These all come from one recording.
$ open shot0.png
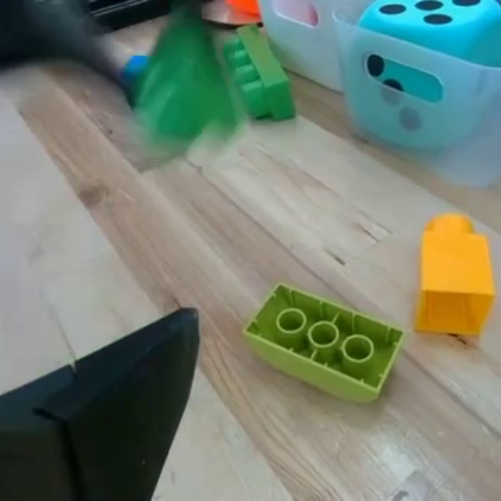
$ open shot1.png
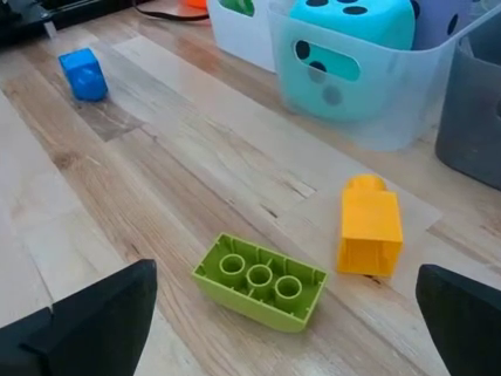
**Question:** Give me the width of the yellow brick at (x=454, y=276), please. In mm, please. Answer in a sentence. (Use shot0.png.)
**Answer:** The real width of the yellow brick at (x=454, y=276) is roughly 32 mm.

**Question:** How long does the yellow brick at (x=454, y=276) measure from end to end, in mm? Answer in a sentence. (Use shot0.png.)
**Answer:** In real life, the yellow brick at (x=454, y=276) is about 61 mm long.

